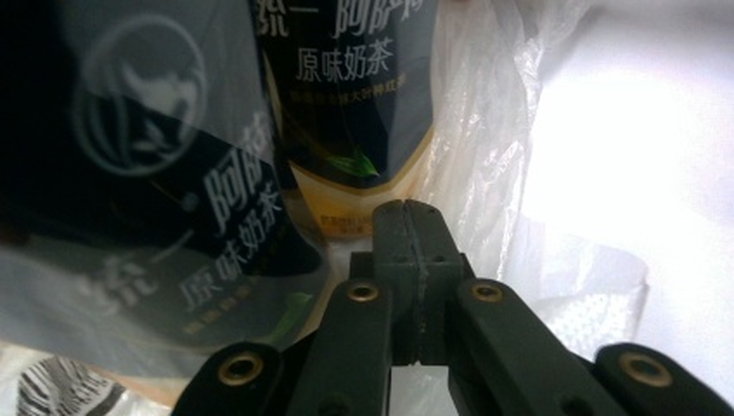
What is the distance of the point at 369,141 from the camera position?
0.315 feet

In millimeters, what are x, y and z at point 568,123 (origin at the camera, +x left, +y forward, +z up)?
(-85, 158, 36)

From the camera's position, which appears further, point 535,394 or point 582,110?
point 582,110

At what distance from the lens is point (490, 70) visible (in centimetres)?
17.1

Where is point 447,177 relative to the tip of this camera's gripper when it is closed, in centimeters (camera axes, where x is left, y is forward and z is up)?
(-2.1, 2.8, 1.9)

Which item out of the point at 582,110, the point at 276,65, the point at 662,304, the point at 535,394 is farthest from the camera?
the point at 582,110

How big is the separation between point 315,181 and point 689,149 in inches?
5.93

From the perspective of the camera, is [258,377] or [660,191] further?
[660,191]

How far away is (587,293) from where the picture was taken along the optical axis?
4.74 inches

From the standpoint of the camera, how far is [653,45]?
0.603 feet

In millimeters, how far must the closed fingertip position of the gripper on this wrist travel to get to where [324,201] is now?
24

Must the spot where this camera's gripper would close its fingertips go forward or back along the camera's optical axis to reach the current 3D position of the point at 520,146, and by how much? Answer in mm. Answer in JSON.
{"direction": "forward", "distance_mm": 39}

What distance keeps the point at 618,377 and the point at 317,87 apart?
74 mm

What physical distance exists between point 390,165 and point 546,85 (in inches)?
4.28

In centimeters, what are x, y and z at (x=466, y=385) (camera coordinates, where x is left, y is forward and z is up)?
(-1.9, 7.1, -3.3)

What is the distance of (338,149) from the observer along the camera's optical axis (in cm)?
9.7

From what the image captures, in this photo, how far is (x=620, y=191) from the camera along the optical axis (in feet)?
0.459

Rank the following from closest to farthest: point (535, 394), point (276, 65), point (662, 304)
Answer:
point (535, 394) < point (276, 65) < point (662, 304)

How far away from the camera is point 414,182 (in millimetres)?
107

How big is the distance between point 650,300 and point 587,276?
0.063 ft

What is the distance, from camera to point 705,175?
0.467ft

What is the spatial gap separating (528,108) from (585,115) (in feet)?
0.079

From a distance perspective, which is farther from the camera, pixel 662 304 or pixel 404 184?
pixel 662 304

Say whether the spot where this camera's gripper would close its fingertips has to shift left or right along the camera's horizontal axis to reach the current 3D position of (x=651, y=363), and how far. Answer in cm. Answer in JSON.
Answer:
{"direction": "right", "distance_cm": 3.4}

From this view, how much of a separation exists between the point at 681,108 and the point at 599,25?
0.063 meters

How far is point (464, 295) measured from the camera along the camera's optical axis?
69mm

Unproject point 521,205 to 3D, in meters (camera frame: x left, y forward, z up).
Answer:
(-0.057, 0.138, 0.001)
